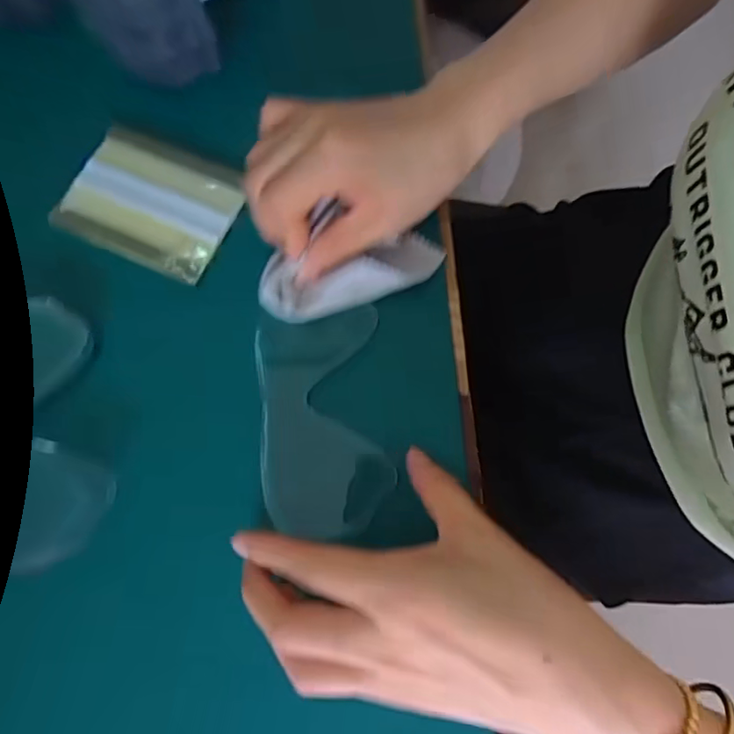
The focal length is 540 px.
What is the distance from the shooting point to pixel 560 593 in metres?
0.205

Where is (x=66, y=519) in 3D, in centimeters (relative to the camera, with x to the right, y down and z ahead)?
(-14.9, 7.5, 26.5)

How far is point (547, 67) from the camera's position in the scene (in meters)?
0.293

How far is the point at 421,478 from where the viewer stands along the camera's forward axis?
25.7 cm

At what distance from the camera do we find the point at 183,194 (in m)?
0.322

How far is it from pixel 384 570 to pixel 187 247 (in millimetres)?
212

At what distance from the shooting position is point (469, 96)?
27.8 centimetres

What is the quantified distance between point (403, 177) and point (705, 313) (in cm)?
15.0

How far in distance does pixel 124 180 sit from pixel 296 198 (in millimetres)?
127

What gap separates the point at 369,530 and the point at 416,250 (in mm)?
155

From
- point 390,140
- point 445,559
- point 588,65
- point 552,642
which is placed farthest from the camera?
point 588,65

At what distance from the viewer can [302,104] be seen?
0.934 ft

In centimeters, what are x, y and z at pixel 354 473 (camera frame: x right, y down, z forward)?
(-0.7, 5.5, 27.5)

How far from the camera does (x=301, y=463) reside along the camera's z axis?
27.9cm

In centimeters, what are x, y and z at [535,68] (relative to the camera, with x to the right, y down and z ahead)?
(9.1, -16.1, 29.1)

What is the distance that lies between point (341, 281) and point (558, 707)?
21.3cm

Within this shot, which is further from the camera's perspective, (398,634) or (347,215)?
(347,215)

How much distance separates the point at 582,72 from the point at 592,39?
1.9 centimetres

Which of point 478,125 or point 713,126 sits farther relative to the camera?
point 478,125

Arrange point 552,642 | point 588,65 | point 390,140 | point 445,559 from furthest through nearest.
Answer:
point 588,65
point 390,140
point 445,559
point 552,642

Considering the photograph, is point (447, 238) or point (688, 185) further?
point (447, 238)

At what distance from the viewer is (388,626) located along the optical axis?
0.201 m

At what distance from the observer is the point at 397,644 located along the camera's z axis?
0.201 m
